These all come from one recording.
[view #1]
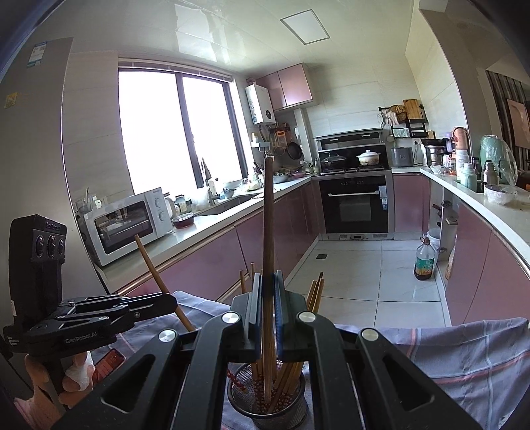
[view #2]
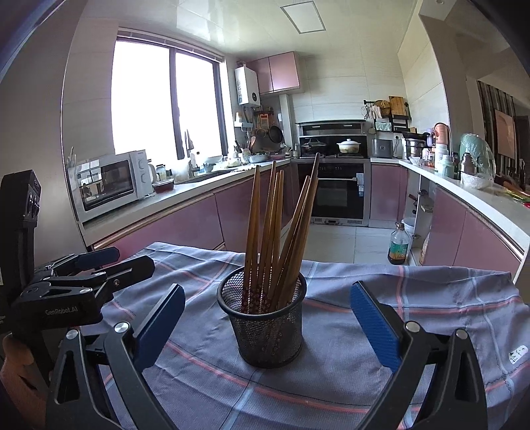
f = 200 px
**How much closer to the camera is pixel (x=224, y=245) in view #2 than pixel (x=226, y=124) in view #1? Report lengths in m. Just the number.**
0.88

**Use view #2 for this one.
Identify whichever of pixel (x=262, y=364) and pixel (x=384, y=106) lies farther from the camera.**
pixel (x=384, y=106)

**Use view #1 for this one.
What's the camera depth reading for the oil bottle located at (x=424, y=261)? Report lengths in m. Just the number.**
1.22

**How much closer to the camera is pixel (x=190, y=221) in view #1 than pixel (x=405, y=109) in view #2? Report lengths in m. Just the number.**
0.70

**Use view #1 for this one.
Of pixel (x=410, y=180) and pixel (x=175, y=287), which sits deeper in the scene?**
pixel (x=410, y=180)

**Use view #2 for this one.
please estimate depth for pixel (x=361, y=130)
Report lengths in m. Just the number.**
2.17

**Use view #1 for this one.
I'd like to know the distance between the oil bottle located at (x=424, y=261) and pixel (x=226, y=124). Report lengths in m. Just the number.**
2.44

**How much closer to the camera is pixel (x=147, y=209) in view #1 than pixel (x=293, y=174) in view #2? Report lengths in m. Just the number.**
1.43

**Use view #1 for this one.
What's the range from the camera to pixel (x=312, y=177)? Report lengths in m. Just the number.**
2.22

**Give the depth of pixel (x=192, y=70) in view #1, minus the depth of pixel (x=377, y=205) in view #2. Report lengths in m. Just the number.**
-0.55

